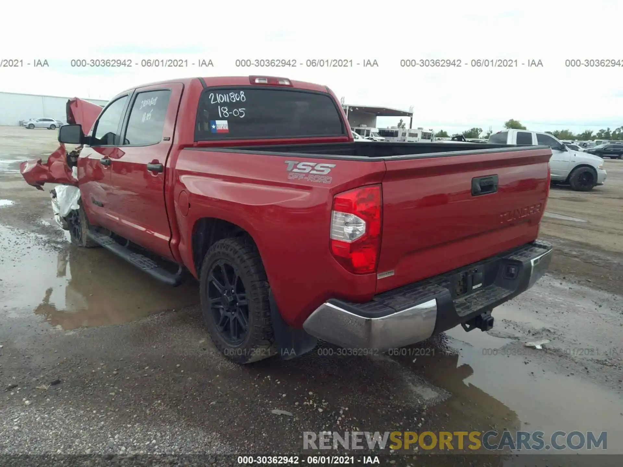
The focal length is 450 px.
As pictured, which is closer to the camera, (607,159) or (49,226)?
(49,226)

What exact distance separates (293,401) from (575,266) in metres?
4.40

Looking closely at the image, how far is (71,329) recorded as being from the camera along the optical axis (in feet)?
12.0

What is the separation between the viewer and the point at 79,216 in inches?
224

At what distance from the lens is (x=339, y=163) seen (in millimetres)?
2217

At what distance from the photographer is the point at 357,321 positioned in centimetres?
218

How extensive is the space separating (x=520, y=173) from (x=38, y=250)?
221 inches

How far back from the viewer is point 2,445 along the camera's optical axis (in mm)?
2328

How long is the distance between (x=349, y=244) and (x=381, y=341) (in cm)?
50

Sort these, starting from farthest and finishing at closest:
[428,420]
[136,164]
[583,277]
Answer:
[583,277]
[136,164]
[428,420]

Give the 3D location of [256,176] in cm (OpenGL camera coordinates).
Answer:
(-33, 34, -265)

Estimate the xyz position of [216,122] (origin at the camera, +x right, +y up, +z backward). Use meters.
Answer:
(-0.77, 0.90, -3.61)

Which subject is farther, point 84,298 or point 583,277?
point 583,277

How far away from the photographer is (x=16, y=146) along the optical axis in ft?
74.4

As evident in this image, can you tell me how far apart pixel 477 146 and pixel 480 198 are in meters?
1.42

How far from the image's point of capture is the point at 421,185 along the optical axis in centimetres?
231

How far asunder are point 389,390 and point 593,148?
4183cm

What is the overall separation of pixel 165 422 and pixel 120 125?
3.11m

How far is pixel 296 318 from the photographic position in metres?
2.55

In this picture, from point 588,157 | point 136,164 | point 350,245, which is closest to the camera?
point 350,245

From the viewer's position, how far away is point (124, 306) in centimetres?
414

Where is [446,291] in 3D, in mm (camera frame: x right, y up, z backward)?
(728, -313, -2410)

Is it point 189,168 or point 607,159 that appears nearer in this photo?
point 189,168
